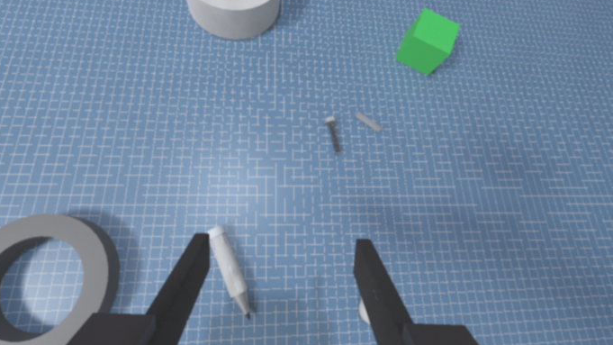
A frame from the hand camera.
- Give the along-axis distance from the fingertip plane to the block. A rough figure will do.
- 23 centimeters.
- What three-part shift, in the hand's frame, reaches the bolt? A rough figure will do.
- Right: 5 centimeters, up: 2 centimeters, forward: 20 centimeters.
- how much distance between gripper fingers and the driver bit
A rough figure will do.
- 24 centimeters.
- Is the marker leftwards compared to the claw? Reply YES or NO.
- YES.
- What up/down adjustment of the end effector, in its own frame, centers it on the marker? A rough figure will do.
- Down: 9 centimeters.
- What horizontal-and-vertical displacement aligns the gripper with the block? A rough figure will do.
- Right: 16 centimeters, up: 12 centimeters.
